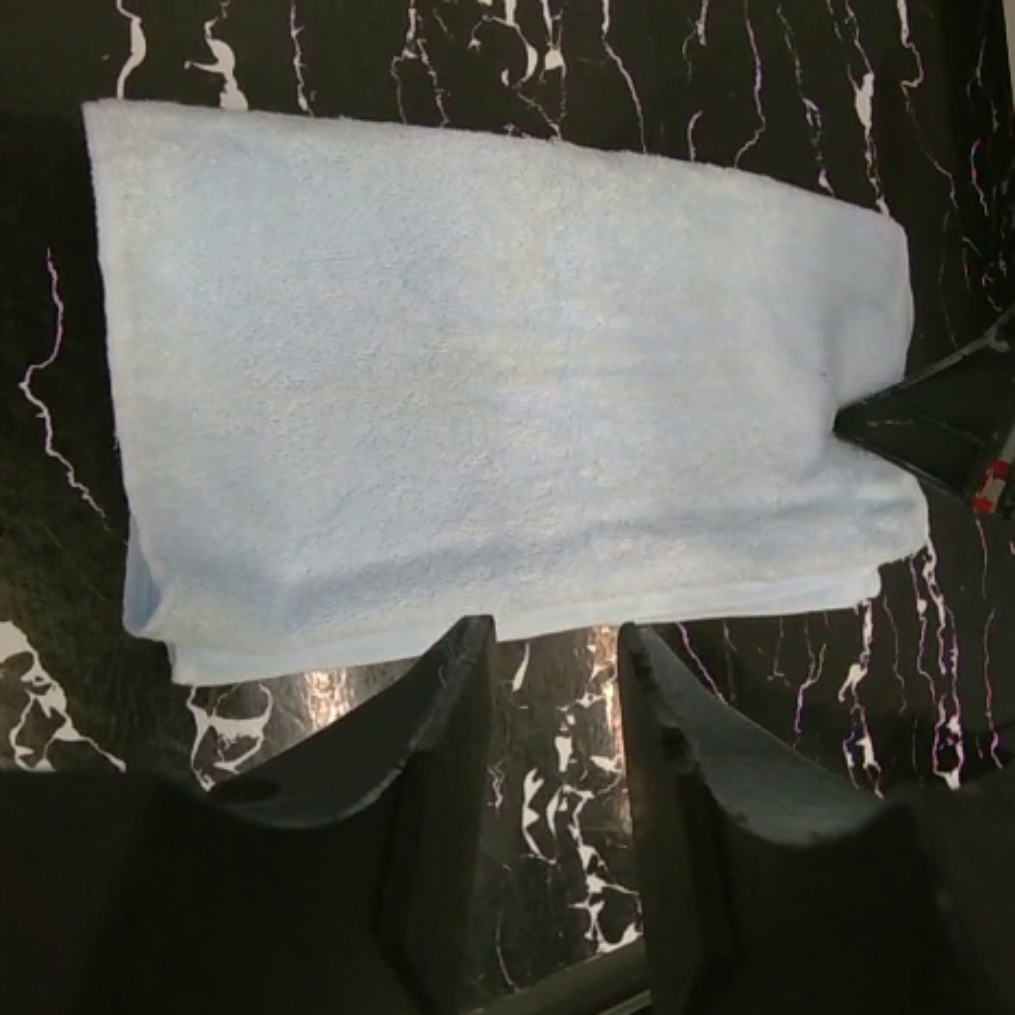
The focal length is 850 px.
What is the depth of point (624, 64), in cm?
35.0
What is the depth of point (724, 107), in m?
0.375
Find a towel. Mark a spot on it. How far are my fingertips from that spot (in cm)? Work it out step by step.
Where the fingertips would meet: pixel (555, 640), depth ≈ 14.9 cm
Towel: pixel (440, 379), depth ≈ 29.6 cm
Ahead = object depth - fingertip depth = 29.6 - 14.9 = 14.7 cm
Right of the fingertips ≈ -4.2 cm
Down from the fingertips ≈ -7.2 cm
Total distance = sqrt(ahead^2 + right^2 + down^2) = sqrt(14.7^2 + (-4.2)^2 + (-7.2)^2) = 16.9 cm
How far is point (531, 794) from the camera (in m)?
0.331
